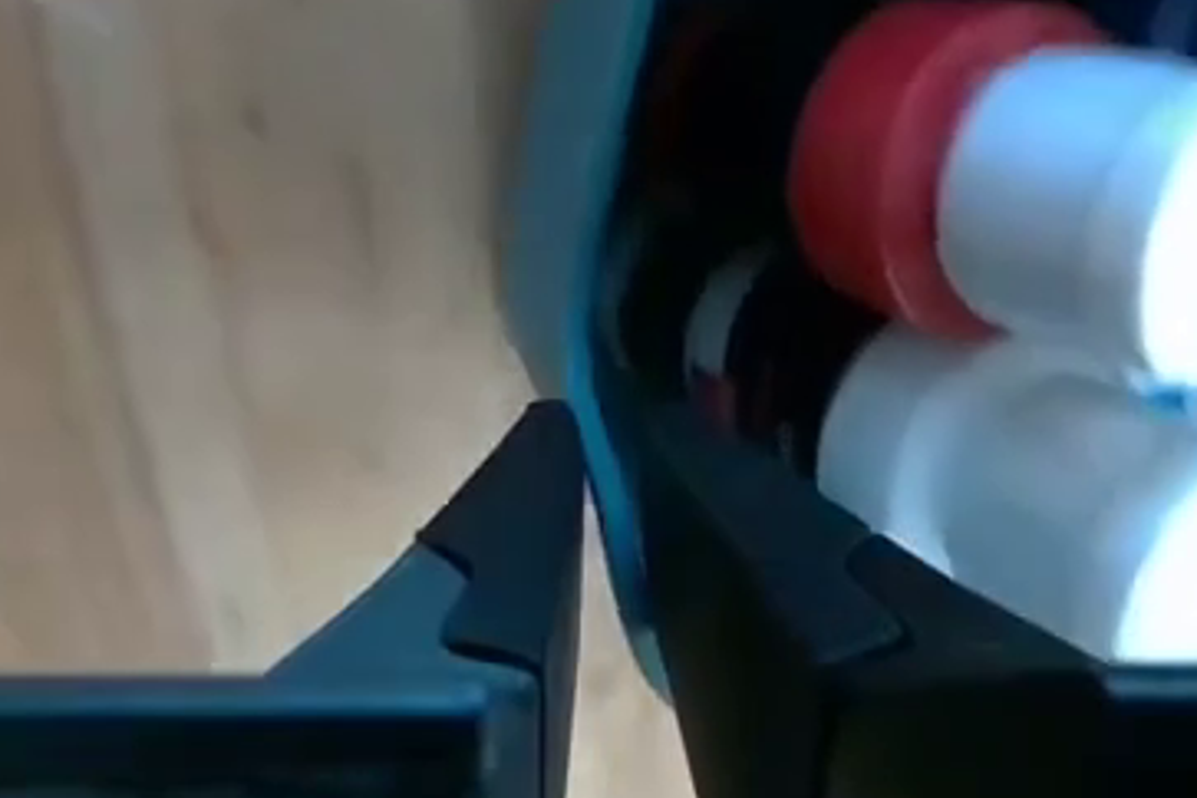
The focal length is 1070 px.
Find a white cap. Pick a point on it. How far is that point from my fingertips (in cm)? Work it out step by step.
Where the fingertips would meet: at (626, 434), depth ≈ 10.9 cm
White cap: at (1155, 183), depth ≈ 8.7 cm
Forward = object depth − fingertip depth = 8.7 − 10.9 = -2.2 cm
Right of the fingertips ≈ 4.1 cm
Down from the fingertips ≈ -2.4 cm
Total distance = √(forward² + right² + down²) = √((-2.2)² + 4.1² + (-2.4)²) = 5.2 cm
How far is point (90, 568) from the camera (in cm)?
15.5
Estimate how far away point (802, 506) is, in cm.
7.8
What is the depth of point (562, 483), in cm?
8.2
